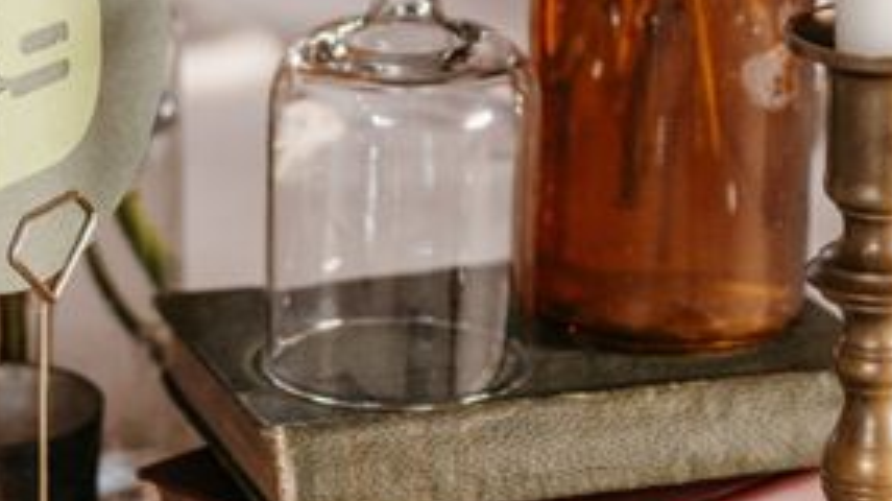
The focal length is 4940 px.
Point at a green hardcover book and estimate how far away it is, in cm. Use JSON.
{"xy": [502, 430], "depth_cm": 122.1}
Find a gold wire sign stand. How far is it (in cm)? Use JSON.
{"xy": [26, 214], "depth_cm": 124.3}
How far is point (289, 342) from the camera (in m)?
1.271
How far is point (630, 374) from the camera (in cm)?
124.6
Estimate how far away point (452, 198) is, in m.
1.323
